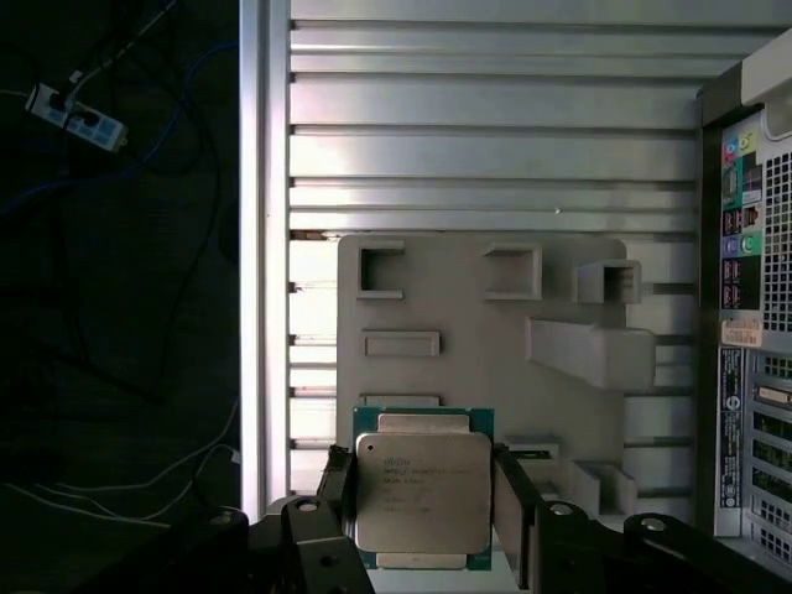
Q: How long is the power strip near column 74, row 114 at its longest point in centimeters?
A: Estimated 24 centimeters.
Q: 18 centimeters of clearance, enough for the power strip near column 74, row 114?
A: yes
Q: How far does the grey fixture tray near column 470, row 311 lie from the point of view of this shot in centimeters?
A: Close to 36 centimeters.
Q: How far does the camera sit from the cpu near column 423, row 486 in centimeters?
A: Depth: 15 centimeters.
Q: How far apart, point to point, are the grey fixture tray near column 470, row 311 and the power strip near column 74, row 114 in centimeters?
A: Around 124 centimeters.
